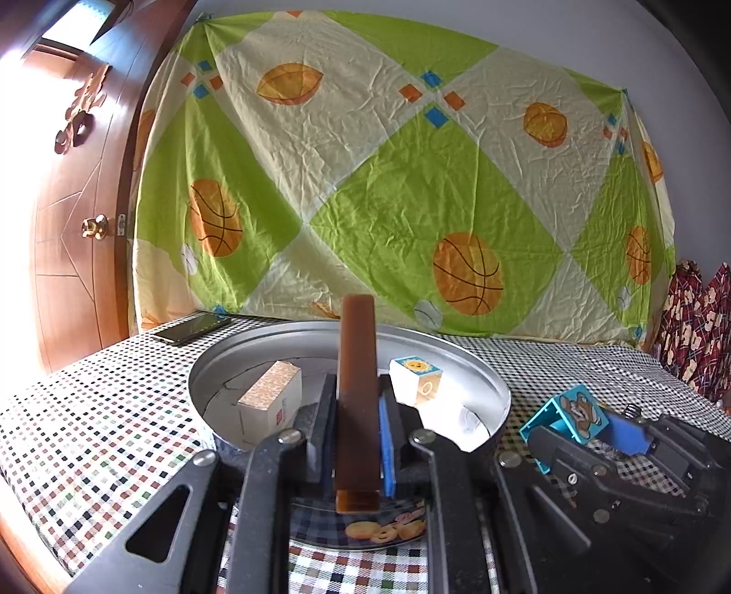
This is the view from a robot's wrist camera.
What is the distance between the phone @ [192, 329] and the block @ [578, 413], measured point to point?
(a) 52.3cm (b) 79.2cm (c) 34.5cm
(a)
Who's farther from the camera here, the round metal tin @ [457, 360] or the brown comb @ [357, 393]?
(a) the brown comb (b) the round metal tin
(b)
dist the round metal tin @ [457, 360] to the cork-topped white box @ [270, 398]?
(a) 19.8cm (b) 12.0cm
(a)
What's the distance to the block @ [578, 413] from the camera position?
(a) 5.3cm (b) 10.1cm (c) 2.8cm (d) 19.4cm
(b)
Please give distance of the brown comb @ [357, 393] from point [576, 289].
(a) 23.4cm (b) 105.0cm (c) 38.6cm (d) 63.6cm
(d)
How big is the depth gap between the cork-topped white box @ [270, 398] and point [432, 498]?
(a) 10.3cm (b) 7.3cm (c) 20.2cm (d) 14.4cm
(d)
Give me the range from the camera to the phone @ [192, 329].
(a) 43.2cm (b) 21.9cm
(a)
